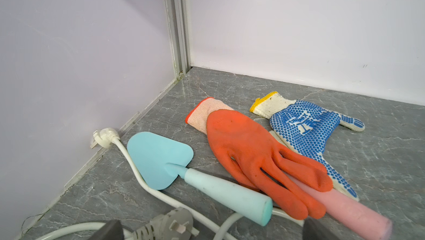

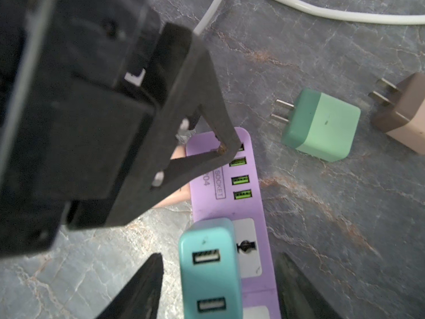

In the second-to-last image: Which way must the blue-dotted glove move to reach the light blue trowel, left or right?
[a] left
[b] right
a

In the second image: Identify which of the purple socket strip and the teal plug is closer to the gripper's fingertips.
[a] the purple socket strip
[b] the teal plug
a

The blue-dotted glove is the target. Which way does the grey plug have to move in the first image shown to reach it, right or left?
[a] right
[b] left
a

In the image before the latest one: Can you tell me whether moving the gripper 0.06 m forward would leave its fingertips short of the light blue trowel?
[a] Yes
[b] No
a

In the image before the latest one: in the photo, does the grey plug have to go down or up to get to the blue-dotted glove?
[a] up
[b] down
a

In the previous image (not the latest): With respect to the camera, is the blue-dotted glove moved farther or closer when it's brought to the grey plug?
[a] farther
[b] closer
b

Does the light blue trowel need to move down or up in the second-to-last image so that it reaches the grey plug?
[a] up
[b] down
b

